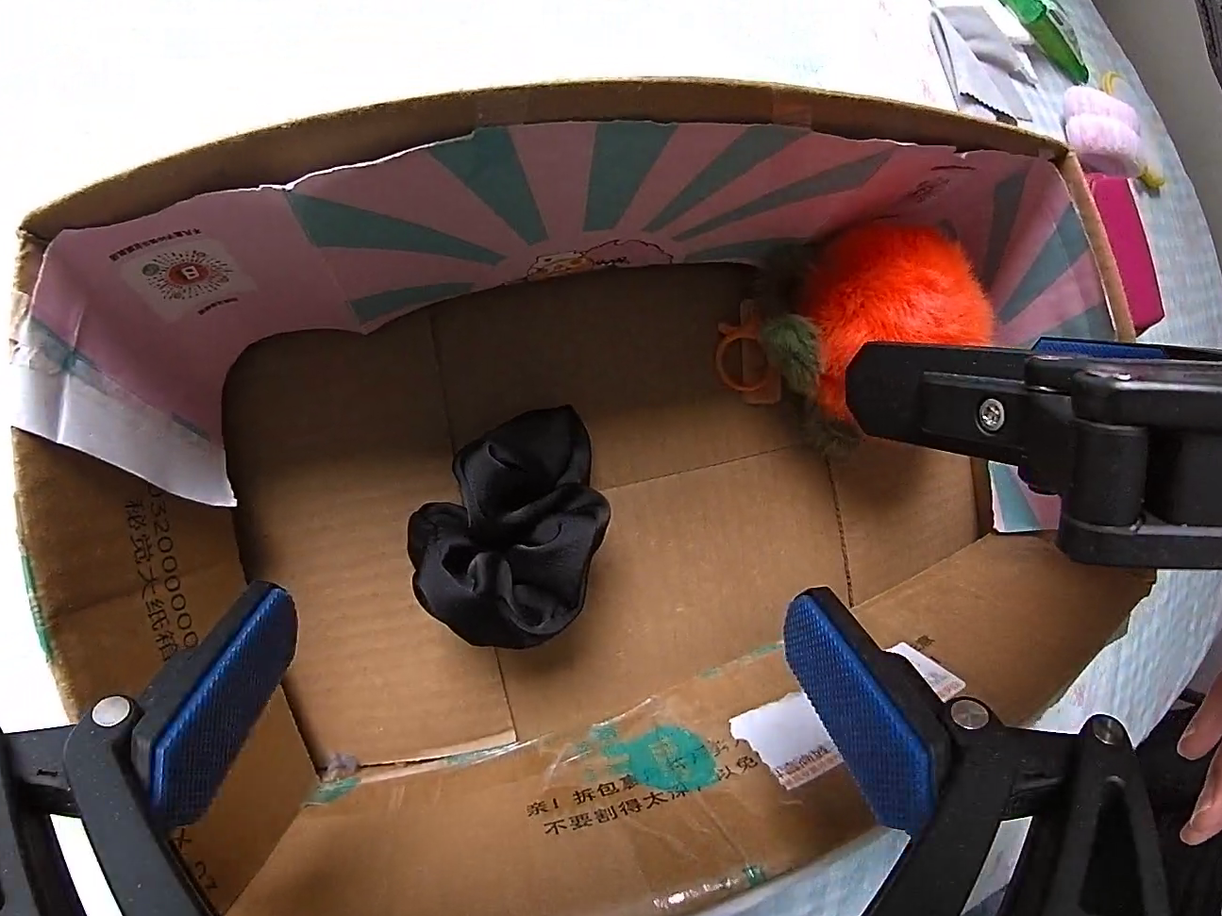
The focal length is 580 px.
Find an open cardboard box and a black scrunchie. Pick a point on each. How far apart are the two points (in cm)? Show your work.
Open cardboard box: pixel (619, 839), depth ≈ 11.2 cm
Black scrunchie: pixel (510, 527), depth ≈ 14.8 cm
Difference across the image ≈ 7.7 cm
Depth difference = 14.8 − 11.2 = 3.6 cm
Total distance = √(difference across the image² + depth difference²) = √(7.7² + 3.6²) = 8.5 cm
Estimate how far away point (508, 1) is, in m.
0.204
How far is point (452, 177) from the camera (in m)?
0.118
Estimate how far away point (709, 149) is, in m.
0.123
